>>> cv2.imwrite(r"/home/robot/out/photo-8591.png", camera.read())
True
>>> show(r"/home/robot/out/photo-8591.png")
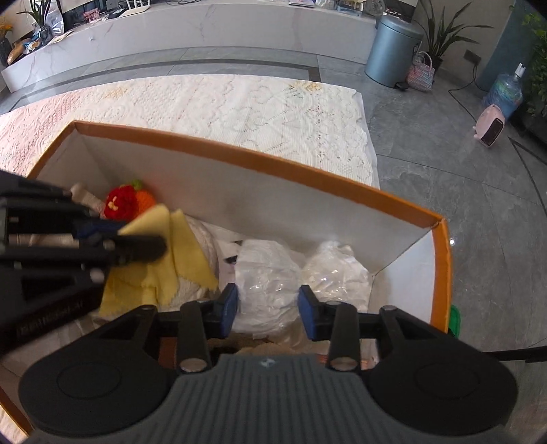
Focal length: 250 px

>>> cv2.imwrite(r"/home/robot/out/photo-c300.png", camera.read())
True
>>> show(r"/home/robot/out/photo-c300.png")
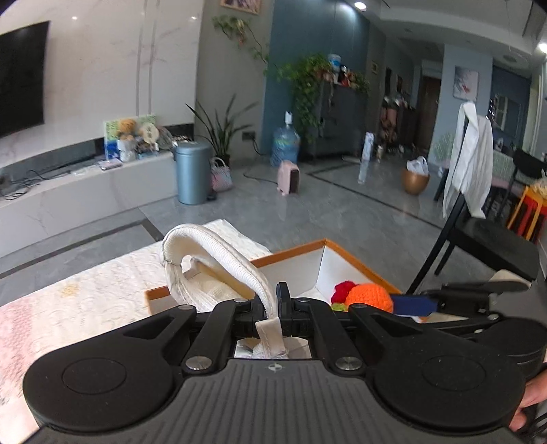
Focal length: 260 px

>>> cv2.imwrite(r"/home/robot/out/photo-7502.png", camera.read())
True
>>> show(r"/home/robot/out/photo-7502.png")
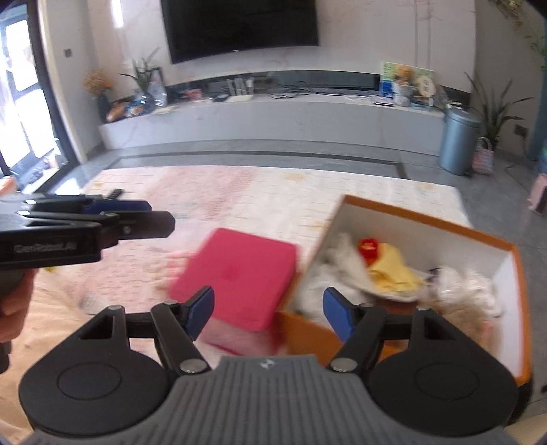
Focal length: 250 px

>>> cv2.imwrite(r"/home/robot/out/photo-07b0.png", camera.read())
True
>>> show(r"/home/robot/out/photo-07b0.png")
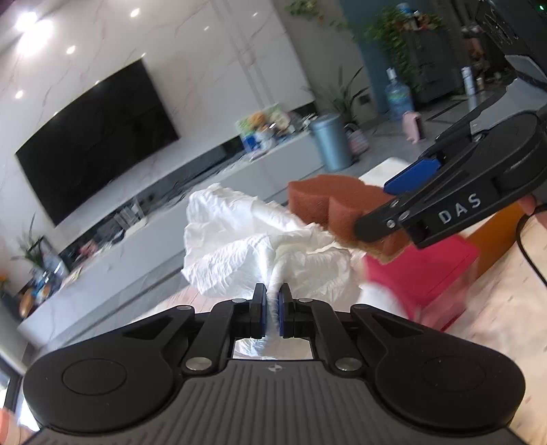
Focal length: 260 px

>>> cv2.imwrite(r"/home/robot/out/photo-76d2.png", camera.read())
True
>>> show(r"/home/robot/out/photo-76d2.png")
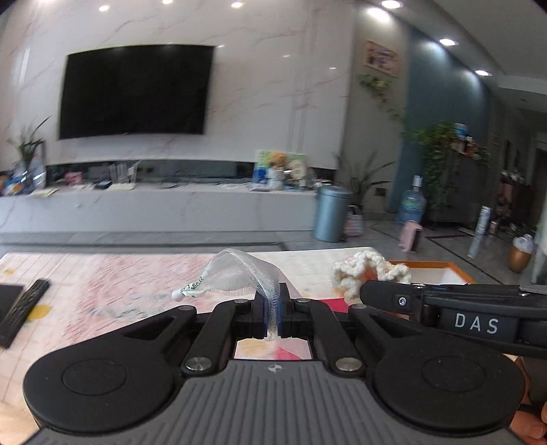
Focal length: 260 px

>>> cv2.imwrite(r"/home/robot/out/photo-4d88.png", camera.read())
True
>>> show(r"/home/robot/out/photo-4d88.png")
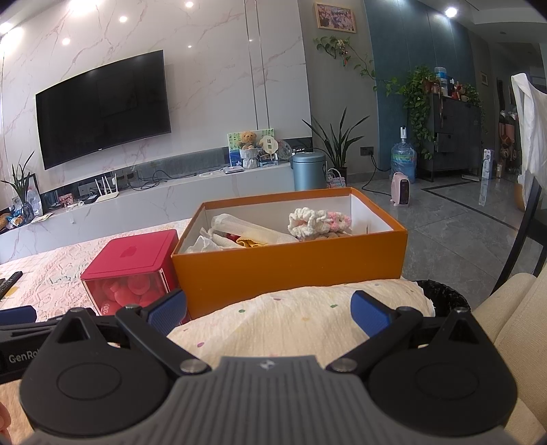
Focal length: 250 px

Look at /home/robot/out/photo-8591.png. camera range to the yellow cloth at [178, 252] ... 17.2 centimetres
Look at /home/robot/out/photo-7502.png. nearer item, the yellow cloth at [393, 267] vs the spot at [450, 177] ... the yellow cloth at [393, 267]
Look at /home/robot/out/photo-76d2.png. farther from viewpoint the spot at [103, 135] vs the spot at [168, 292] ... the spot at [103, 135]
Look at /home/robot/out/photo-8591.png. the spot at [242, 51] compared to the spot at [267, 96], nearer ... the spot at [267, 96]
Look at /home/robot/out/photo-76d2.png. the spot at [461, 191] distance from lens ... 240.6 centimetres
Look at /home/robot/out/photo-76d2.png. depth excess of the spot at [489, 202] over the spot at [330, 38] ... 111.7 centimetres
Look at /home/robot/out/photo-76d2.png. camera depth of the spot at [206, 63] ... 143.9 centimetres
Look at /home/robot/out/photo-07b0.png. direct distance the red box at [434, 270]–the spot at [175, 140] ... 169.9 centimetres
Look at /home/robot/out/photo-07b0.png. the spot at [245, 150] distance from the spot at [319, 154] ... 57.0 centimetres
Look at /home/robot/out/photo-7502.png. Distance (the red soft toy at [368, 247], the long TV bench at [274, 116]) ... 151.0 centimetres
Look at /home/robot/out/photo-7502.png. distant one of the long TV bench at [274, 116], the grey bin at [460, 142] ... the long TV bench
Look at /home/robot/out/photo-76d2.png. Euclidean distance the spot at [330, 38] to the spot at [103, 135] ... 192.2 centimetres
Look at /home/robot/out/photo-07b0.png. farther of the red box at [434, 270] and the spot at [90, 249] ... the spot at [90, 249]
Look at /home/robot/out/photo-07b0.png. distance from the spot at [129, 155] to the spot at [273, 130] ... 105.3 centimetres
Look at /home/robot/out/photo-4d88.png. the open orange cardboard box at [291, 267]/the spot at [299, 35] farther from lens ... the spot at [299, 35]
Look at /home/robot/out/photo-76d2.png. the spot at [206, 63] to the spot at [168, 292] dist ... 160.6 centimetres
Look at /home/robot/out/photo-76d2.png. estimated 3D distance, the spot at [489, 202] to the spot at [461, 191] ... 105.0 centimetres
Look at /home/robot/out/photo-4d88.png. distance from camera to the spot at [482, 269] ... 91.1 centimetres
